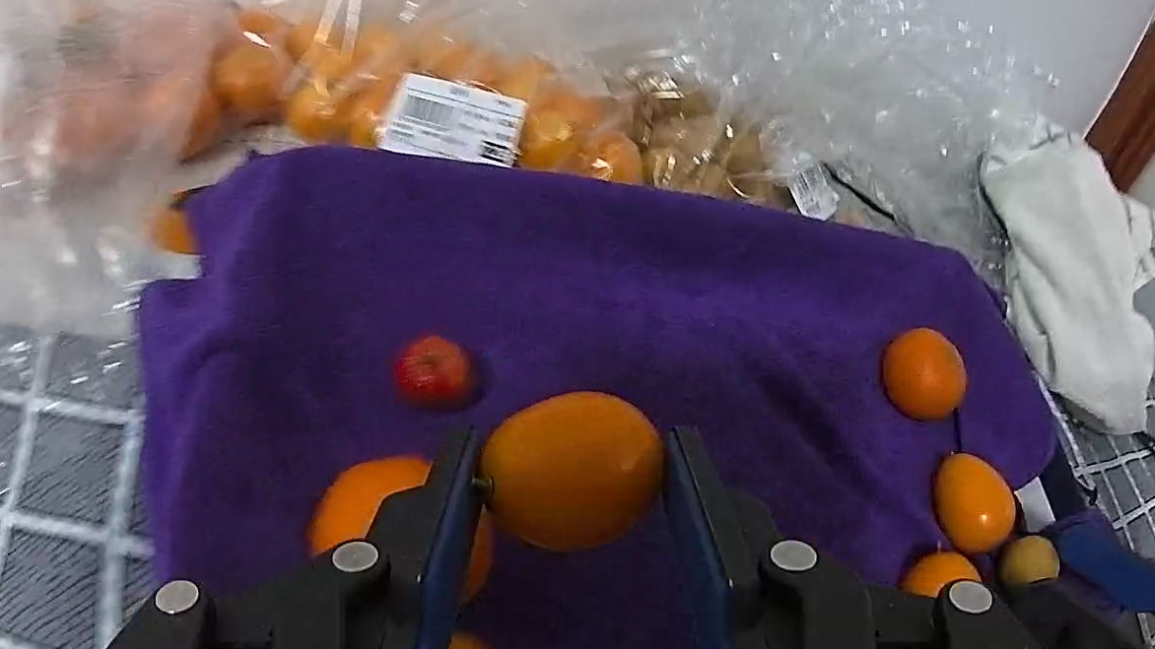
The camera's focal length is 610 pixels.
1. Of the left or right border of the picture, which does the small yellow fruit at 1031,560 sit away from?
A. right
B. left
B
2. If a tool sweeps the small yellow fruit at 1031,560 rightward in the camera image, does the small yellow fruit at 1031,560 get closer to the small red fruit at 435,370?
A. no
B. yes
A
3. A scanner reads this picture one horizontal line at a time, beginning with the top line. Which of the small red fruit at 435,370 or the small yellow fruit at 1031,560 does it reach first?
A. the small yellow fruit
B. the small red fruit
B
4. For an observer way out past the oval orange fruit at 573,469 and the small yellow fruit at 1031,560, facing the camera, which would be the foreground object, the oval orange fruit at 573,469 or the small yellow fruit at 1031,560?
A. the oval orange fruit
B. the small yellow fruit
B
